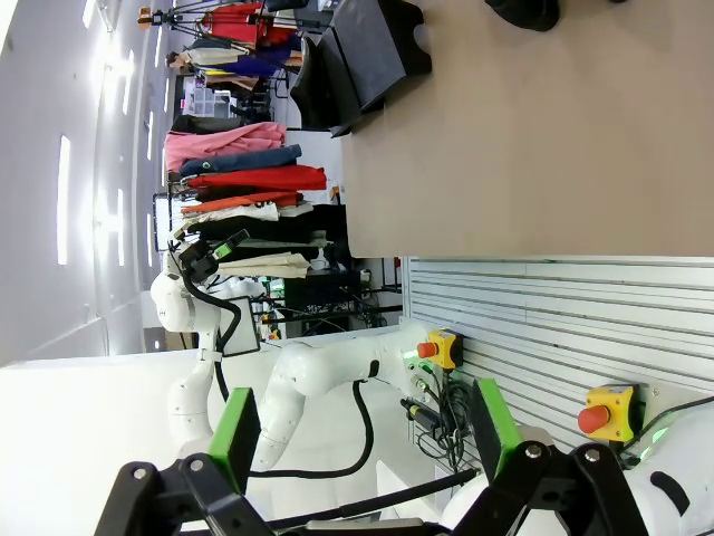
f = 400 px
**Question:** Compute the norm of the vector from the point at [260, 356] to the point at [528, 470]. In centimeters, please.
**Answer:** 127.1

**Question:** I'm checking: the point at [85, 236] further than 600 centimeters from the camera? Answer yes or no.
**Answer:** No.

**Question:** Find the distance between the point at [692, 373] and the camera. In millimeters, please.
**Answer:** 411

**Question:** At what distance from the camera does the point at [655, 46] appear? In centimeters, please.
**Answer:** 30.1

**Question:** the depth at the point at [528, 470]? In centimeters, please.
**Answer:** 9.9

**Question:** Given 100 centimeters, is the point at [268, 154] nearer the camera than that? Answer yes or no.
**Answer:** No.

